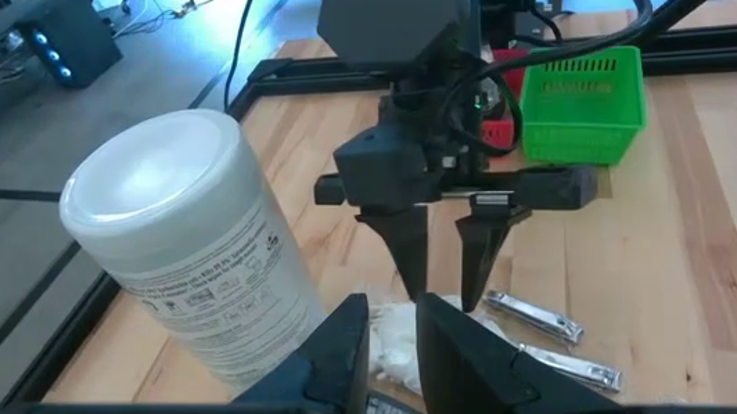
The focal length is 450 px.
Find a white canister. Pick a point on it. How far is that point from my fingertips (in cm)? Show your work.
Where the fingertips would meet: at (397, 314), depth ≈ 11.0 cm
White canister: at (173, 215), depth ≈ 21.3 cm
Forward = object depth - fingertip depth = 21.3 - 11.0 = 10.3 cm
Right of the fingertips ≈ -9.7 cm
Down from the fingertips ≈ -2.9 cm
Straight-line distance = sqrt(forward^2 + right^2 + down^2) = sqrt(10.3^2 + (-9.7)^2 + (-2.9)^2) = 14.4 cm
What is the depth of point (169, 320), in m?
0.258
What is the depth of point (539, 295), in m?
0.376
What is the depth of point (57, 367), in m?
0.424
